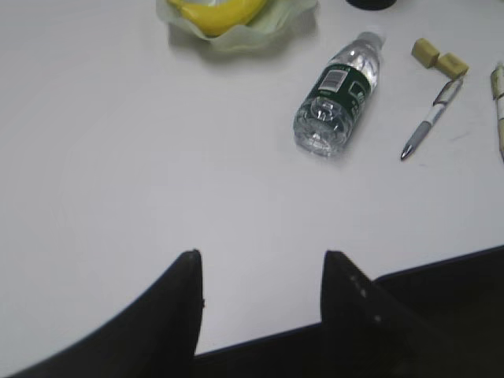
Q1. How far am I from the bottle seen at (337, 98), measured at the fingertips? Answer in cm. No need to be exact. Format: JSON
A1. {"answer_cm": 29}

